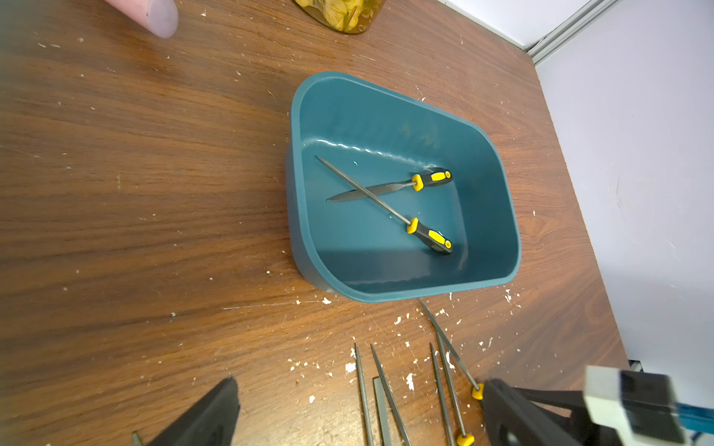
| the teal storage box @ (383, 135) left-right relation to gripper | Right |
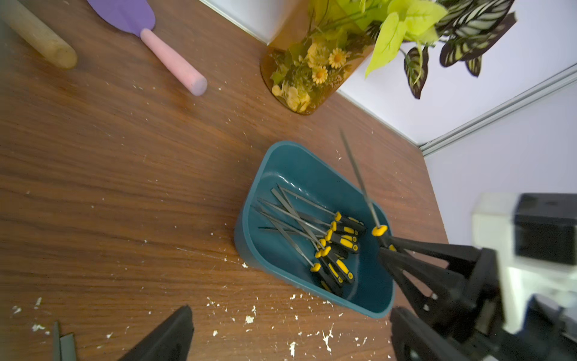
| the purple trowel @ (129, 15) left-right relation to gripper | Left |
